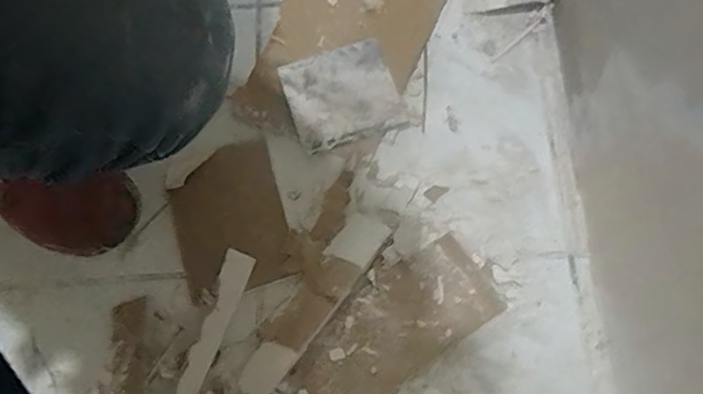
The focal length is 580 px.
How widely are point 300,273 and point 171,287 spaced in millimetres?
128

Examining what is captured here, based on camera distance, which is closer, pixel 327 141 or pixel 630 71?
pixel 630 71

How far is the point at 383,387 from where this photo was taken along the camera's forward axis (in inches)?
20.30

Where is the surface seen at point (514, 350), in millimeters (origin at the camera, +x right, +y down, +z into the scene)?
(151, 143, 535)

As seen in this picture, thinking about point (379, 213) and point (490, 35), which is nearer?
point (379, 213)

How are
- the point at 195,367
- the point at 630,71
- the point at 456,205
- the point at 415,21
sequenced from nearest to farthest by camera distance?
the point at 630,71, the point at 195,367, the point at 456,205, the point at 415,21

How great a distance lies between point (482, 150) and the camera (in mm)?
597

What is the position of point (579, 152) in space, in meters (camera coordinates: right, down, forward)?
(0.228, -0.044, 0.579)

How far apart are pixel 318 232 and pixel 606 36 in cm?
31.7

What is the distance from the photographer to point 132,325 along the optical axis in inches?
21.18

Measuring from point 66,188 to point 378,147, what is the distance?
0.987ft

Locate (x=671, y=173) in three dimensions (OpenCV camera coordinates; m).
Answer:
(0.238, -0.018, 0.429)

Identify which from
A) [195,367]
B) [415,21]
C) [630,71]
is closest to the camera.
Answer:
[630,71]

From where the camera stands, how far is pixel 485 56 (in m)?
0.63

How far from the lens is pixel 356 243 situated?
1.829 ft

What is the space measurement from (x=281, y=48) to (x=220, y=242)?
22.4 centimetres

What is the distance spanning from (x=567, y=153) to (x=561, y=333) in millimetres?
182

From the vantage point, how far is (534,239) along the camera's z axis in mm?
563

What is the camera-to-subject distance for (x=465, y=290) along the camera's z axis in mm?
538

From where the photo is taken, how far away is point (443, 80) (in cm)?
62.1

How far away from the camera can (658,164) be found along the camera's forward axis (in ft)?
1.45

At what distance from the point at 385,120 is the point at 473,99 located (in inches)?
3.85

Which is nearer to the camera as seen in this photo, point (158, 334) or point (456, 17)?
point (158, 334)
